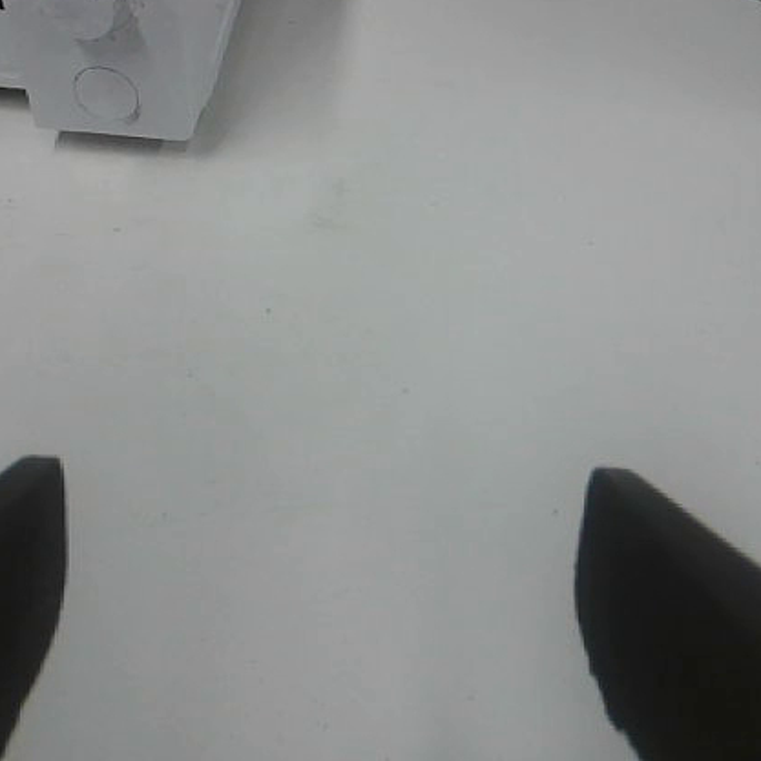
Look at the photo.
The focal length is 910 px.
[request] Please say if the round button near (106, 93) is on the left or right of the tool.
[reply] Left
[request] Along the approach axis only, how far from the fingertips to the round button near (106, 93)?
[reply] 16.2 inches
